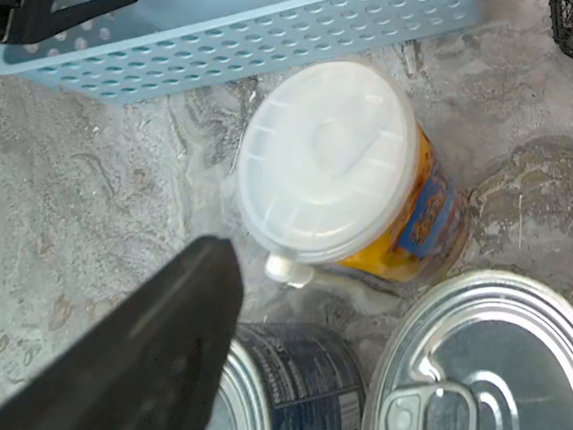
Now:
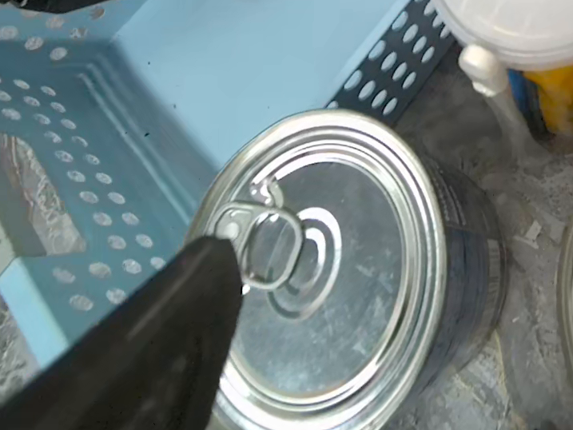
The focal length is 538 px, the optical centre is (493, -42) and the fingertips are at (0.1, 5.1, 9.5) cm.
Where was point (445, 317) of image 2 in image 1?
out of view
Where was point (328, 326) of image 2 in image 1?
out of view
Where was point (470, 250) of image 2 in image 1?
[309, 420]
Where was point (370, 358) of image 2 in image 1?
out of view
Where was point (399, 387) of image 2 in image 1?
out of view
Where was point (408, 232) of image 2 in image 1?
[241, 423]
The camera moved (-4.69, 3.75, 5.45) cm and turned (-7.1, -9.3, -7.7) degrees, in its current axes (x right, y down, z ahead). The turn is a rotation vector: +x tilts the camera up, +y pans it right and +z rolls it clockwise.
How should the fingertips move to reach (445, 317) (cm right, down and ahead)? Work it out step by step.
Same point in image 1: out of view, so can't triangulate
Depth by eye ≈ 14.5 cm
Right of the camera ≈ -1.3 cm
Down from the camera ≈ 9.0 cm
Offset = (right, down, depth) − fingertips = (-1.3, 9.0, 14.5) − (0.1, 5.1, 9.5) = (-1.4, 3.9, 5.0) cm
Between the fingers? no
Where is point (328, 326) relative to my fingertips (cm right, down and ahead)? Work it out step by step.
Same point in image 1: out of view, so can't triangulate
Depth by eye ≈ 14.4 cm
Right of the camera ≈ -4.4 cm
Down from the camera ≈ 9.2 cm
Offset = (right, down, depth) − fingertips = (-4.4, 9.2, 14.4) − (0.1, 5.1, 9.5) = (-4.5, 4.1, 4.9) cm
Between the fingers? no
